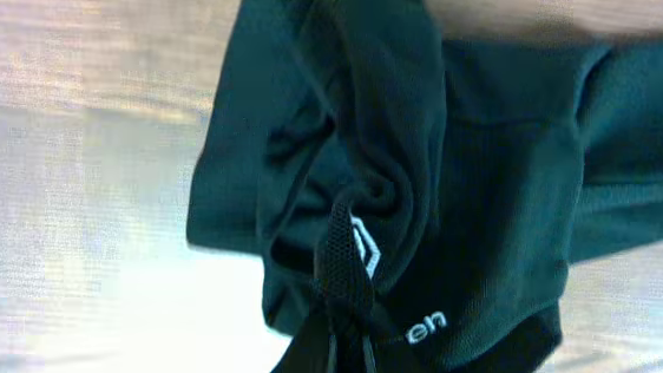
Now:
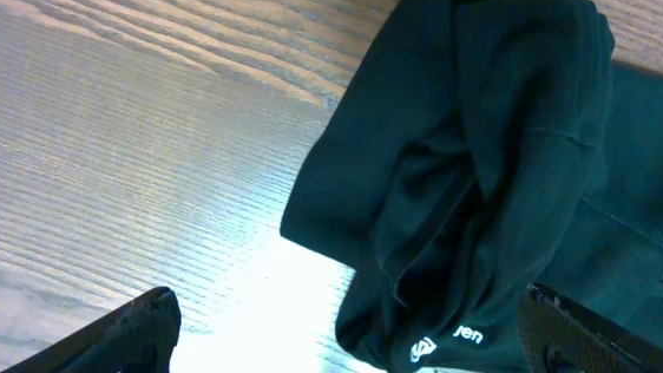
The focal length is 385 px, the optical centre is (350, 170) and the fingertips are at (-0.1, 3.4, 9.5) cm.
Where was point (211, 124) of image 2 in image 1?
[100, 161]
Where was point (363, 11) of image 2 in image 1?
[209, 24]
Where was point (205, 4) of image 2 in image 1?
[59, 50]
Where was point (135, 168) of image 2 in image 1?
[37, 222]
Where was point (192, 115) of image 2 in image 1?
[79, 155]
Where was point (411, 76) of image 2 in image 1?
[267, 73]
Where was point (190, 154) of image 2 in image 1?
[87, 193]
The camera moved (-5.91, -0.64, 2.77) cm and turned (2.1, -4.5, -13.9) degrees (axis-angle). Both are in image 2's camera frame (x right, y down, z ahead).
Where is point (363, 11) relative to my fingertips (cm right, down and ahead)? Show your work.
Same point in image 1: (209, 24)
Lens distortion: small
With the camera's turn undone = (209, 24) rotated by (-2.1, 4.5, 13.9) degrees = (280, 18)
Parallax in x = 280 - 363 = -83 px
Pixels from centre = 280 - 350 = -70 px
Depth = (focal length * move right - pixels from centre * move ahead) / parallax = (385 * (-5.91) - (-70) * 2.77) / (-83) = (-2275.35 - (-193.9)) / (-83) = -2081.45 / (-83) = 25.1 cm
Right of the camera = (x - centre x) * depth / focal length = (363 - 350) * 25.1 / 385 = 0.8 cm
Down from the camera = (y - centre y) * depth / focal length = (11 - 170) * 25.1 / 385 = -10.4 cm
Offset = (right, down, depth) - fingertips = (0.8, -10.4, 25.1) - (-0.1, 3.4, 9.5) = (0.9, -13.8, 15.6) cm
Between the fingers? no
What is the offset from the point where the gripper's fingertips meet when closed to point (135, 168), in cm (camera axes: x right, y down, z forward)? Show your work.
Same point in image 1: (37, 222)
Lens distortion: small
With the camera's turn undone = (37, 222) rotated by (-2.1, 4.5, 13.9) degrees = (79, 164)
Parallax in x = 79 - 135 = -56 px
Pixels from centre = 79 - 350 = -271 px
Depth = (focal length * move right - pixels from centre * move ahead) / parallax = (385 * (-5.91) - (-271) * 2.77) / (-56) = (-2275.35 - (-750.67)) / (-56) = -1524.68 / (-56) = 27.2 cm
Right of the camera: about -15.3 cm
Down from the camera: about -0.2 cm
Offset = (right, down, depth) - fingertips = (-15.3, -0.2, 27.2) - (-0.1, 3.4, 9.5) = (-15.2, -3.6, 17.7) cm
Between the fingers? no
